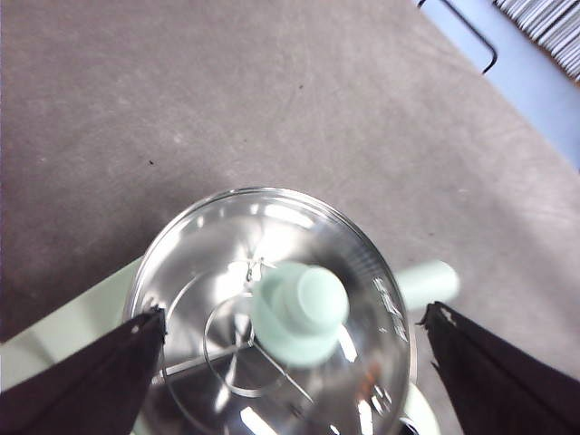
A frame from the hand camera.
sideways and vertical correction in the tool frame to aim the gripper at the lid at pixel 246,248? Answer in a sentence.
The sideways and vertical offset from the gripper's axis to the lid at pixel 246,248 is 3.1 centimetres to the left and 3.2 centimetres down.
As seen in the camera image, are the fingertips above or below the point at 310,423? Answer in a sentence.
The fingertips appear above the point at 310,423 in the camera image.
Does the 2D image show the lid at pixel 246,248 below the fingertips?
No.
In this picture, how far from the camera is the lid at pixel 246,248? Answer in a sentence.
Along the camera's viewing axis, the lid at pixel 246,248 is 24.4 centimetres out.
